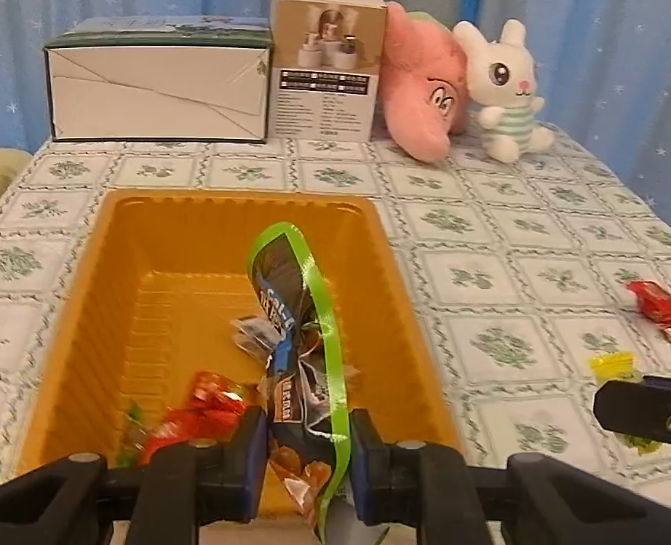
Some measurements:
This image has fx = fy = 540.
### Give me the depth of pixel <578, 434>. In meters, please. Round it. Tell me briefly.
Around 0.35 m.

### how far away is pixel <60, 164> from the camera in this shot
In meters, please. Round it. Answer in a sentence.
I'd estimate 0.55 m.

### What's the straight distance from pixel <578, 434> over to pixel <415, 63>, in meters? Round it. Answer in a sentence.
They're about 0.50 m apart.

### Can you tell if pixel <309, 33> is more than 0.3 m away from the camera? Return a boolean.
true

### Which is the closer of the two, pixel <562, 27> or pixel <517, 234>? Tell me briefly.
Going with pixel <517, 234>.

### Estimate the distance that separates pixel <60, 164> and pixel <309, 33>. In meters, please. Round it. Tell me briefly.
Close to 0.33 m.

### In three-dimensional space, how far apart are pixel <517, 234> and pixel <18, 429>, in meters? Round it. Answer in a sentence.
I'd say 0.49 m.

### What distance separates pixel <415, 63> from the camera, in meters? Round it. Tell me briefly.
About 0.66 m from the camera.

